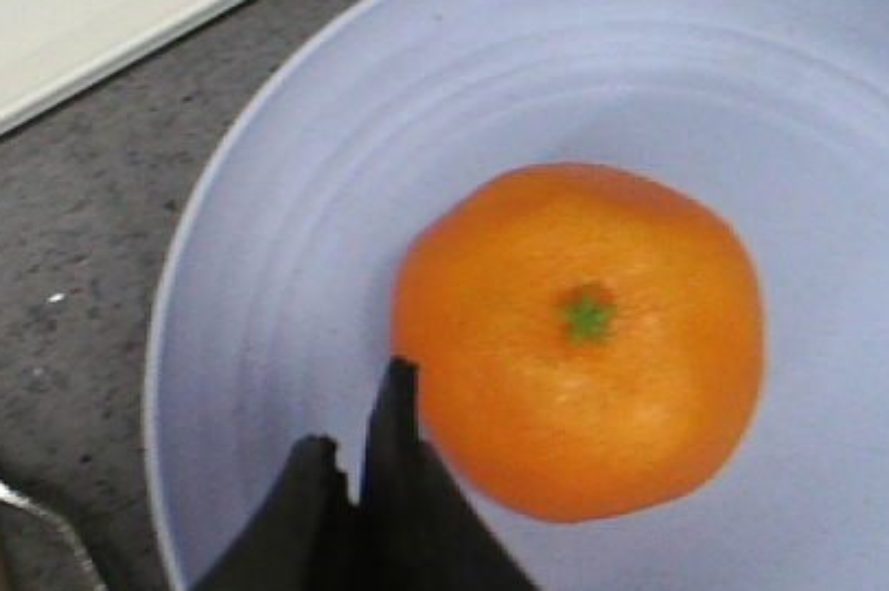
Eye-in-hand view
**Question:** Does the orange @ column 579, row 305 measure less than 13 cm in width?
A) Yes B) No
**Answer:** A

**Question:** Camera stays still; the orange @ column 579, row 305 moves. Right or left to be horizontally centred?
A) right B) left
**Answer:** B

